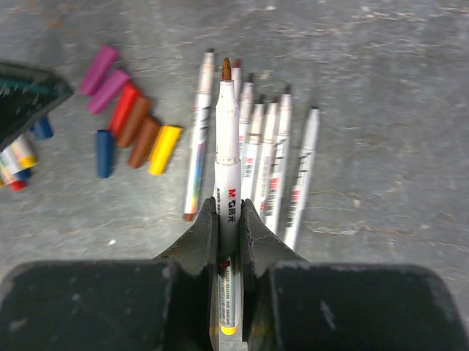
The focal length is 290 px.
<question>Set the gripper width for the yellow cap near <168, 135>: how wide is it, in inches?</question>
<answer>~0.6 inches.</answer>
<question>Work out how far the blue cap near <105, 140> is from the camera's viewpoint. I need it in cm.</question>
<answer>~21.4 centimetres.</answer>
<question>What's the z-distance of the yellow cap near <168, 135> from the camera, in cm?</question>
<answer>~21.5 centimetres.</answer>
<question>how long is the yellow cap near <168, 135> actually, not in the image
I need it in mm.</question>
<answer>~41 millimetres.</answer>
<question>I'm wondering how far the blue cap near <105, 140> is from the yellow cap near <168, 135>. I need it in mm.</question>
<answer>~48 millimetres.</answer>
